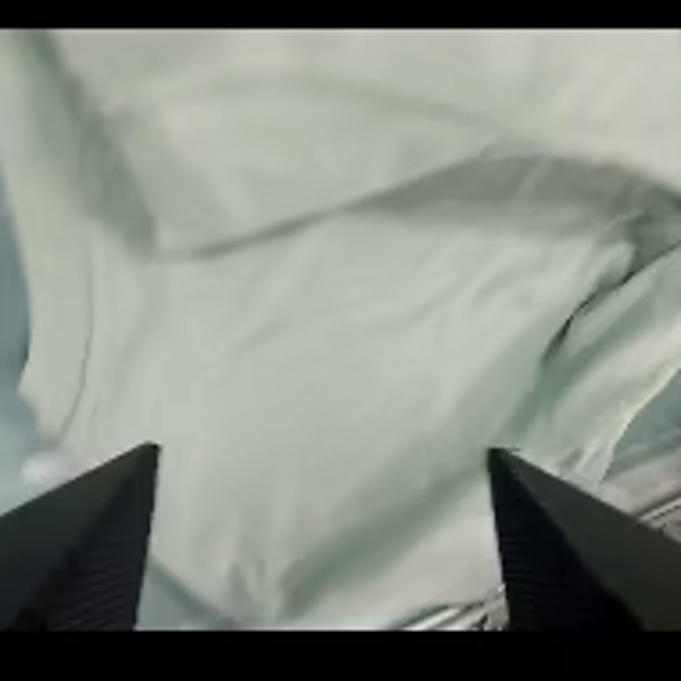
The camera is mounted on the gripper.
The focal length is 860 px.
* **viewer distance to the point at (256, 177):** 0.312 m
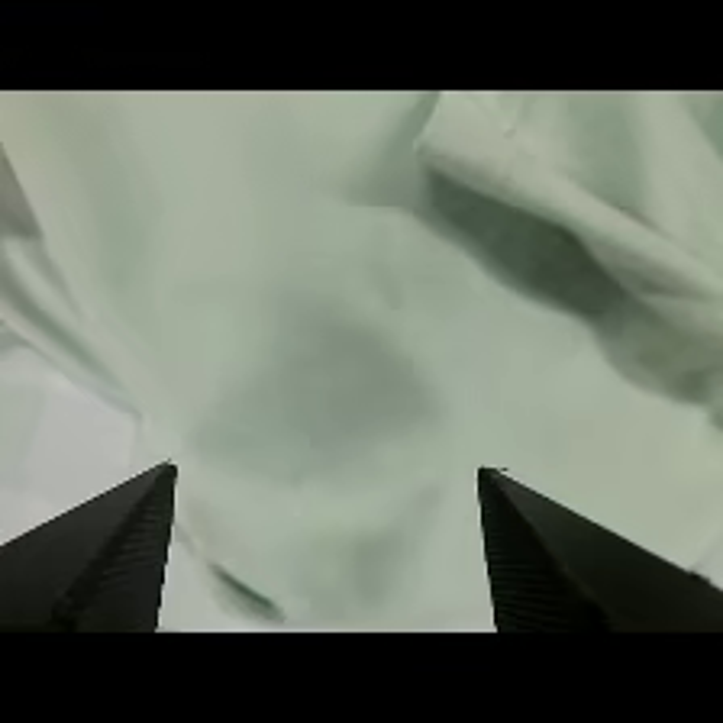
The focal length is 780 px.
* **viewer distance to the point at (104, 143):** 0.265 m
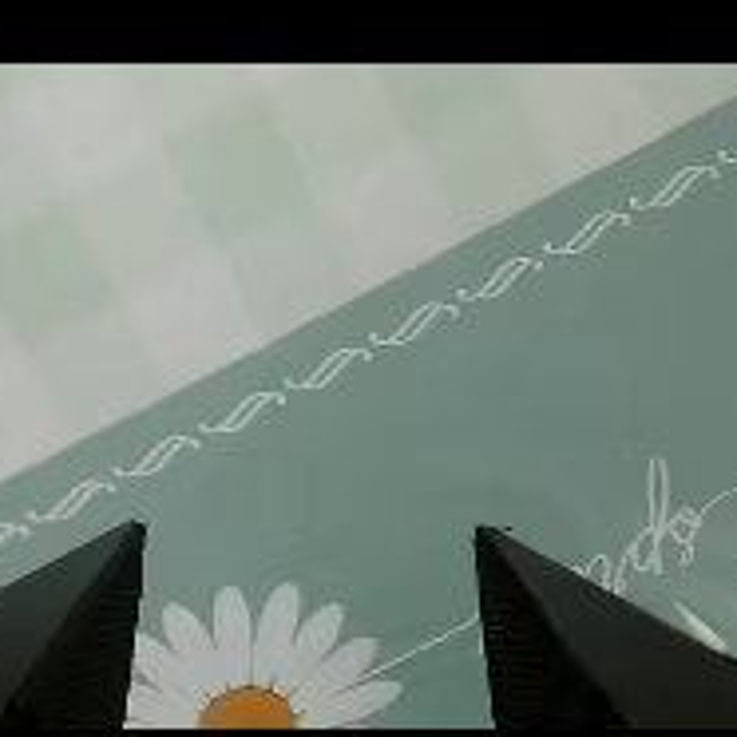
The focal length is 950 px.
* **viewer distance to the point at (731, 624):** 0.373 m
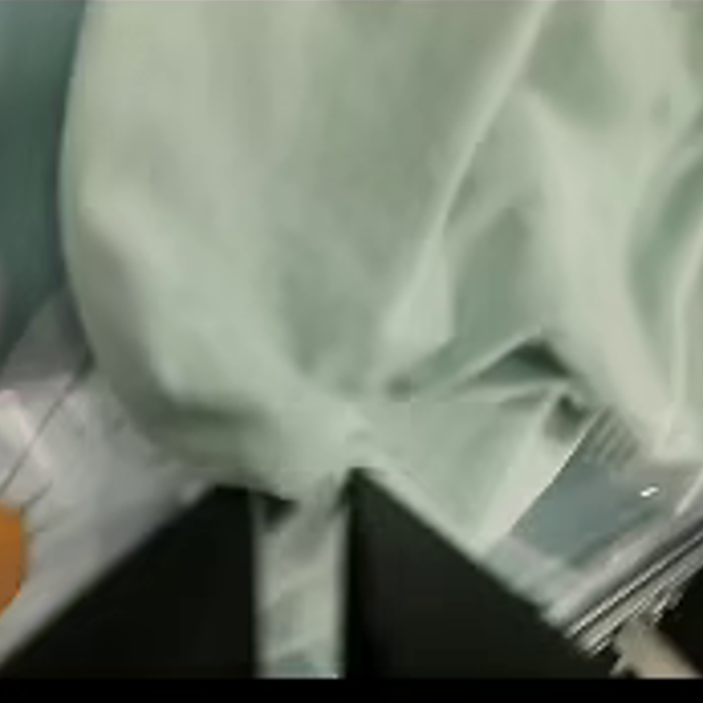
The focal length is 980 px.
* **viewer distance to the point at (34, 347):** 0.153 m
